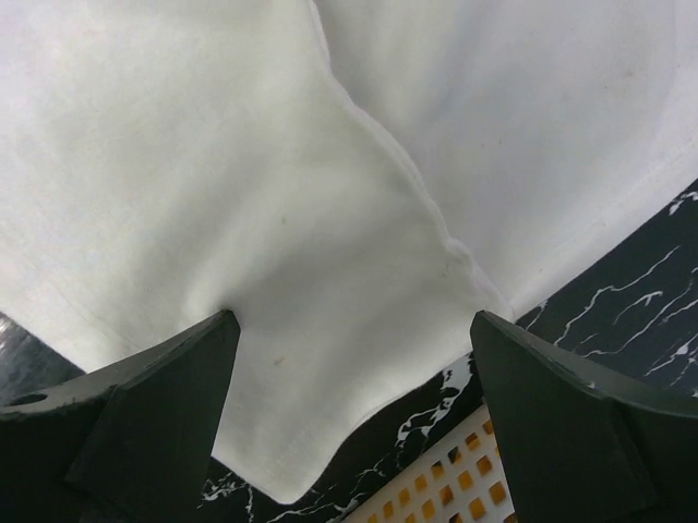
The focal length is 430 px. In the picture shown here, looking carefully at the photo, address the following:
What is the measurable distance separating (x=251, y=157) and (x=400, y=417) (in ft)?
0.460

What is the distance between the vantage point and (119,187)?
122 millimetres

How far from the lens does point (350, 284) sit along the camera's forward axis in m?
0.154

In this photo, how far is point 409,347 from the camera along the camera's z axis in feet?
0.558

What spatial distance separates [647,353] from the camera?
0.227 m

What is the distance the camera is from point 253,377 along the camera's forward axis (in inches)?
6.38

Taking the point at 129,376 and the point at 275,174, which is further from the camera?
the point at 275,174

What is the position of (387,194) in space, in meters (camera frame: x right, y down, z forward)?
(0.011, -0.023, 0.140)

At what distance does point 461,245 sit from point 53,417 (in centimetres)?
13.2

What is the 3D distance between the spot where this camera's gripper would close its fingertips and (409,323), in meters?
0.029

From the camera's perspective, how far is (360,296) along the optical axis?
0.516 ft

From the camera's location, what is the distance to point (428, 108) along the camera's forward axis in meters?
0.134

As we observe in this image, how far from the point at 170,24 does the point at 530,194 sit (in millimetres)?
129

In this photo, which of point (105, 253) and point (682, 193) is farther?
point (682, 193)

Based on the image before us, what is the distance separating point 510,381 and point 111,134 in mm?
125

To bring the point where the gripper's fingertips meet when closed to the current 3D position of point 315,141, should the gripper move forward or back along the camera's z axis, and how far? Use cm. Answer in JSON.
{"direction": "back", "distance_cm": 2.1}

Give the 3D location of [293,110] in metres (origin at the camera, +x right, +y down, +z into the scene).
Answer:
(-0.017, -0.045, 0.123)

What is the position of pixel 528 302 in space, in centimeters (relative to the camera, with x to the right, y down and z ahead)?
(7.5, 1.6, 18.3)

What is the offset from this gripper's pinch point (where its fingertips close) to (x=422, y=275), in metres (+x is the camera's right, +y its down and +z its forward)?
(0.027, -0.016, 0.008)

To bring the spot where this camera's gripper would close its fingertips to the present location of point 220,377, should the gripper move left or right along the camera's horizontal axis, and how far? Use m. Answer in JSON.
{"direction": "left", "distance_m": 0.039}

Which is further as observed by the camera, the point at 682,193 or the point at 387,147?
the point at 682,193

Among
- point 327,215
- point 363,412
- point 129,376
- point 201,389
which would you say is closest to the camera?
point 129,376

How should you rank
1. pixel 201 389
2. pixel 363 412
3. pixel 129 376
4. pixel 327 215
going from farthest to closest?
pixel 363 412, pixel 327 215, pixel 201 389, pixel 129 376

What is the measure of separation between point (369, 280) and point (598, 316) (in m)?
0.124

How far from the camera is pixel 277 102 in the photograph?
12.1cm

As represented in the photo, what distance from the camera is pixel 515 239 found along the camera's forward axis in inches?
6.54

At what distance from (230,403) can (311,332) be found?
1.70 inches
